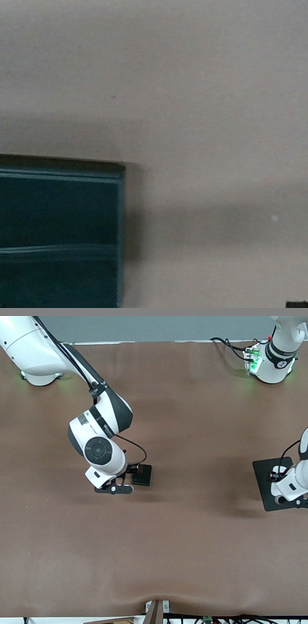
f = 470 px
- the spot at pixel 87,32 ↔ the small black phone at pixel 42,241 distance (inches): 3.8
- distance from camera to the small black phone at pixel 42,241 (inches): 8.6
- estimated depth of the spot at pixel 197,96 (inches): 8.1
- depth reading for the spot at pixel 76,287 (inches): 8.9
